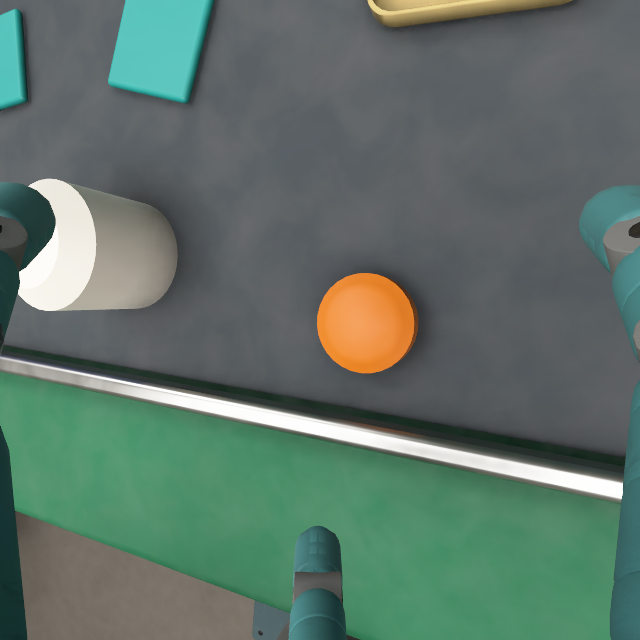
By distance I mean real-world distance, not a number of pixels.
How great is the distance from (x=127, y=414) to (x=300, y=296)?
0.668 ft

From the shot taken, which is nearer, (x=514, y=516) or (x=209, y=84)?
(x=514, y=516)

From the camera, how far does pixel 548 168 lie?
10.39 inches

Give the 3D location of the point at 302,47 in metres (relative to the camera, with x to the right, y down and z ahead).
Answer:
(-0.012, -0.194, 0.317)

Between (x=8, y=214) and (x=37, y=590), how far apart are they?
80.05 inches

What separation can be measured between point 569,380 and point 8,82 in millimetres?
530

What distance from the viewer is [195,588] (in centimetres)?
135.4

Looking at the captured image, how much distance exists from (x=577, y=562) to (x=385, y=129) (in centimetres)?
30.0

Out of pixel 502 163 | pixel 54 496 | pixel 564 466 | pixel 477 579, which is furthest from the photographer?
pixel 54 496

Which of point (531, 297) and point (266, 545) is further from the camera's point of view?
point (266, 545)

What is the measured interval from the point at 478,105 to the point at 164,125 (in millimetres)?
242

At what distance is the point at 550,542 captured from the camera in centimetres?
28.0

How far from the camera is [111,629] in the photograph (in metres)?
1.49

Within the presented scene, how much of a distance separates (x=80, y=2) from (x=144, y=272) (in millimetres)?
260

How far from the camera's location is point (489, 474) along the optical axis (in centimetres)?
26.5

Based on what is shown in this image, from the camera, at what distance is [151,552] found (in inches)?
15.68

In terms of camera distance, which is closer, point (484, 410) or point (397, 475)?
point (484, 410)

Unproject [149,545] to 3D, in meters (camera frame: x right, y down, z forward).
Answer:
(-0.152, 0.202, 0.399)

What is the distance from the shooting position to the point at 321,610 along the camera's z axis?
167 mm

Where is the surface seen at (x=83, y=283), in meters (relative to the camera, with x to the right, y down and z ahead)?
(-0.156, -0.024, 0.294)

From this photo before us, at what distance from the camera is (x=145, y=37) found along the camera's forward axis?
1.170 ft

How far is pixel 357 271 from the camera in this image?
0.31 m

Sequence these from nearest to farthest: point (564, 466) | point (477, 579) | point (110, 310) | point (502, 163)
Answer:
1. point (564, 466)
2. point (502, 163)
3. point (477, 579)
4. point (110, 310)
